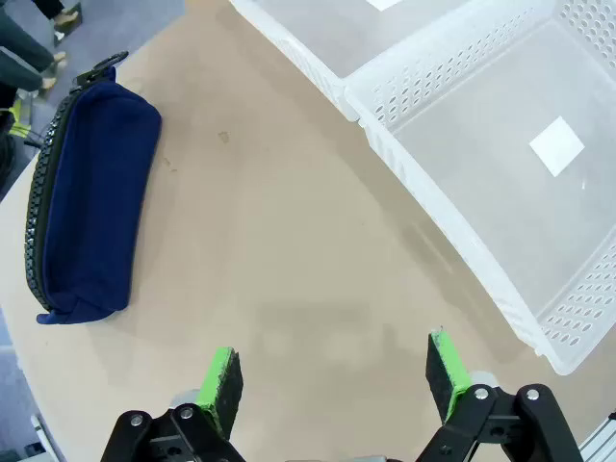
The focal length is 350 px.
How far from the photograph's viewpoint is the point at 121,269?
273 mm

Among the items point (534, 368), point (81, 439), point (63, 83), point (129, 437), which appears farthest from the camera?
point (63, 83)

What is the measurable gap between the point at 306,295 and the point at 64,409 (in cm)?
30.1

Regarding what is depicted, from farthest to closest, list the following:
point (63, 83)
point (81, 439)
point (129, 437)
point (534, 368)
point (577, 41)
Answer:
point (63, 83) > point (81, 439) > point (577, 41) > point (534, 368) > point (129, 437)

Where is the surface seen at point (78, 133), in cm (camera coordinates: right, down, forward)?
(-18.4, -8.2, 23.0)

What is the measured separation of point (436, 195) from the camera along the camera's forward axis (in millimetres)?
173

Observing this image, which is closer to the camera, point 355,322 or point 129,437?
point 129,437

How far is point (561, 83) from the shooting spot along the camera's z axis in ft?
0.77

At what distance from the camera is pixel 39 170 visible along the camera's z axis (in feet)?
0.68

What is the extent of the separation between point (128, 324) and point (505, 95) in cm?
38.5

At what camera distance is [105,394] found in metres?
0.27

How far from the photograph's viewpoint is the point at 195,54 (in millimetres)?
315

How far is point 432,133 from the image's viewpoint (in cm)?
25.0

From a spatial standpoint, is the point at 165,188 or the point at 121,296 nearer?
the point at 121,296

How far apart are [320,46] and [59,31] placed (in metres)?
2.61

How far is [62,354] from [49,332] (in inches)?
1.23

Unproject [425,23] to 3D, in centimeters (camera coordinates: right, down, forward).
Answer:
(11.0, -19.5, 26.7)

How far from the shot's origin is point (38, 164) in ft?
0.69

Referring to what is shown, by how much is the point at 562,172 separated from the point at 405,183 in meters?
0.14

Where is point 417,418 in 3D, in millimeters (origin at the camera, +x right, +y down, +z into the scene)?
(81, 134, 221)

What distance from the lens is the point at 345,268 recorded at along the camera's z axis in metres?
0.25

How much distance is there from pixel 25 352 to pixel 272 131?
0.39m
